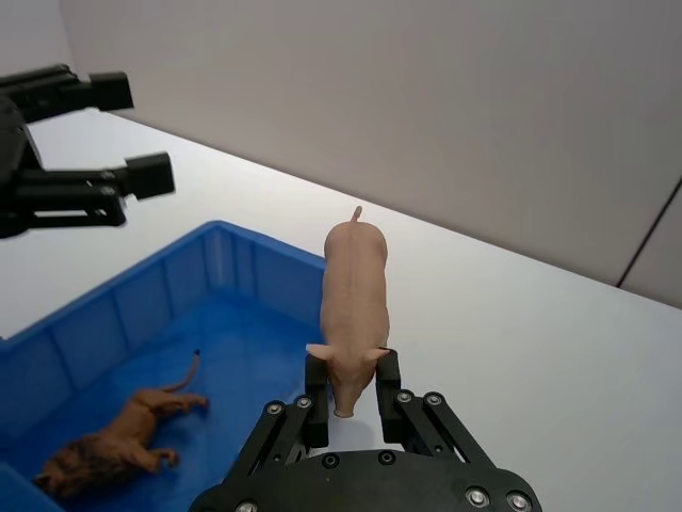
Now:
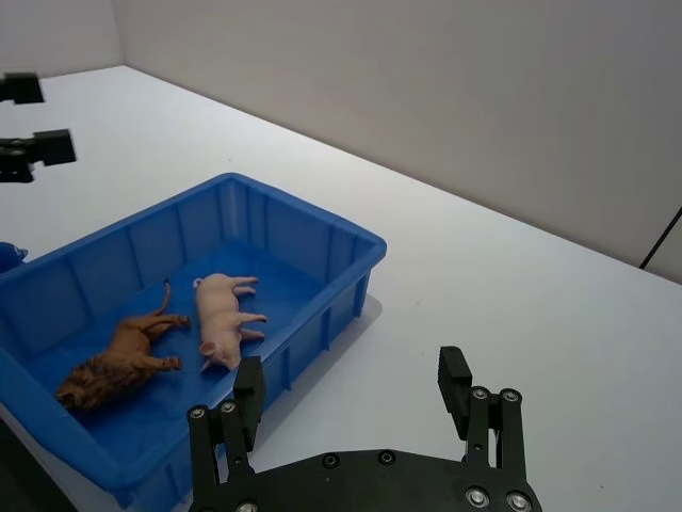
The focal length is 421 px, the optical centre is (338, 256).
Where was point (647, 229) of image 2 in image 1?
[622, 250]
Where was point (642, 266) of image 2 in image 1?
[618, 284]
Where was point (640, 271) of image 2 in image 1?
[619, 290]
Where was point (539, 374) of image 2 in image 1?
[542, 407]
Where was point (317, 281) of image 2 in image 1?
[310, 327]
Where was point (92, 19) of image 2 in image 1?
[54, 68]
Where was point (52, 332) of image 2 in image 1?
[34, 410]
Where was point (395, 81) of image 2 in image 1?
[369, 119]
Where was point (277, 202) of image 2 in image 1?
[265, 250]
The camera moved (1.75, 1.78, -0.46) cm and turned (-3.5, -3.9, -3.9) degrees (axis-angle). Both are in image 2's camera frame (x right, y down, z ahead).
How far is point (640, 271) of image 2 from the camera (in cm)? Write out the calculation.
Same point in image 1: (619, 290)
Lens distortion: small
Without the rotation = (619, 290) rotated by (3.5, 3.9, 3.9) degrees = (659, 286)
Parallax in x = 659 - 640 = 19 px
Pixels from centre = 659 - 338 = 321 px
Depth = (focal length * move right - pixels from centre * move ahead) / parallax = (421 * 1.75 - 321 * (-0.46)) / 19 = (736.75 - (-147.66)) / 19 = 884.41 / 19 = 46.5 cm
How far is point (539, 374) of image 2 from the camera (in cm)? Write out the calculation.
Same point in image 1: (542, 407)
Lens distortion: small
Without the rotation = (542, 407) rotated by (3.5, 3.9, 3.9) degrees = (564, 398)
Parallax in x = 564 - 539 = 25 px
Pixels from centre = 564 - 338 = 226 px
Depth = (focal length * move right - pixels from centre * move ahead) / parallax = (421 * 1.75 - 226 * (-0.46)) / 25 = (736.75 - (-103.96)) / 25 = 840.71 / 25 = 33.6 cm
